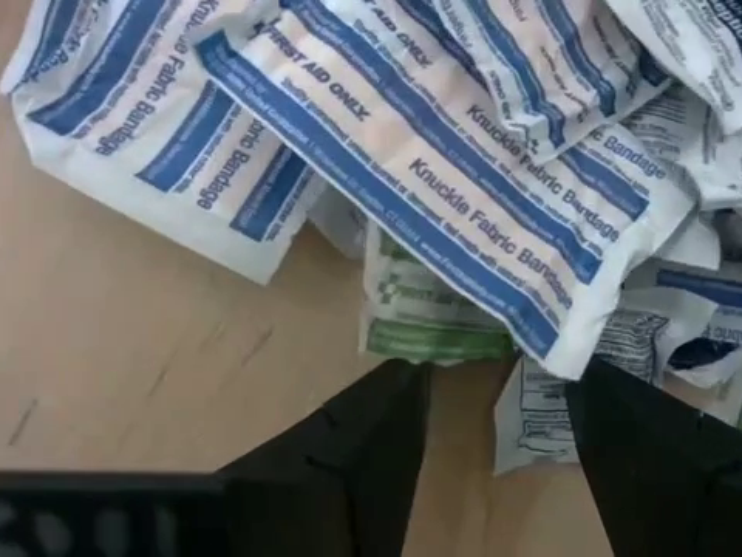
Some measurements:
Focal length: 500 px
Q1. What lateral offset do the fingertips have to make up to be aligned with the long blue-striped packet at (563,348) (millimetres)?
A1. right by 11

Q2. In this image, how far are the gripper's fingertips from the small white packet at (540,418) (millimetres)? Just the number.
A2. 14

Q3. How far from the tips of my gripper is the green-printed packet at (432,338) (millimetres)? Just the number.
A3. 23

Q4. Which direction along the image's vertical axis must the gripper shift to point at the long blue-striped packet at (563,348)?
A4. up

